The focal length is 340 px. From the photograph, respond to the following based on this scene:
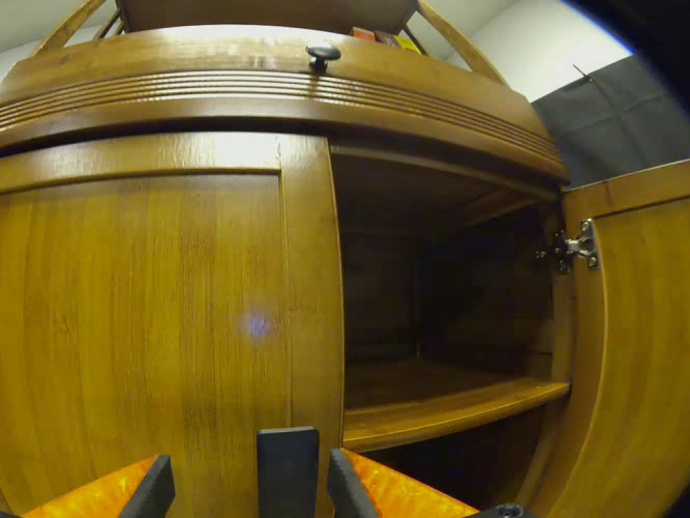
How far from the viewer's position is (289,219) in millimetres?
190

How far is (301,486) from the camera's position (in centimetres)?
13.6

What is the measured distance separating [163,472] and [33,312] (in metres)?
0.13

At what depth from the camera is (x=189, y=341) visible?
0.16m

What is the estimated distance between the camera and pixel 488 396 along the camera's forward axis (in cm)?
27.2

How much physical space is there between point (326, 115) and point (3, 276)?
0.24 meters

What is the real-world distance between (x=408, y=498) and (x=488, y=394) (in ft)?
0.74

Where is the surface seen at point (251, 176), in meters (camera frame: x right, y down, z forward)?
(-0.052, -0.057, 0.187)

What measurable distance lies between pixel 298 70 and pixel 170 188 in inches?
5.76

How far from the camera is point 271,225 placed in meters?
0.19

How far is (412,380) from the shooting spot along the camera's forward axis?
1.205 feet

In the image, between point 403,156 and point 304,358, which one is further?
point 403,156

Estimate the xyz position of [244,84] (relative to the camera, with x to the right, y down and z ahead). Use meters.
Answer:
(-0.058, -0.143, 0.197)

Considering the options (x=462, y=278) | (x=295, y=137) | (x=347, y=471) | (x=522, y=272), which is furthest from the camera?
(x=462, y=278)

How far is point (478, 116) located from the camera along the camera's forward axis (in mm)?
277

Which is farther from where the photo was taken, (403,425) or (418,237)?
(418,237)

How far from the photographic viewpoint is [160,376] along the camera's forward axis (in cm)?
14.9

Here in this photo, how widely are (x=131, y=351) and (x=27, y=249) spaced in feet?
0.33

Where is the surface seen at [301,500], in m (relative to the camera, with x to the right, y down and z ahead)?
(-0.013, 0.146, 0.133)

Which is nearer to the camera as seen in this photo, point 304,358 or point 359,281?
point 304,358

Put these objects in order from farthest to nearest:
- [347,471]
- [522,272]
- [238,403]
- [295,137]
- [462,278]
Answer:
[462,278] > [522,272] > [295,137] > [238,403] > [347,471]

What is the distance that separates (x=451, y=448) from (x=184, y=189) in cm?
52.9

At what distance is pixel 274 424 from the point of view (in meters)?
0.17
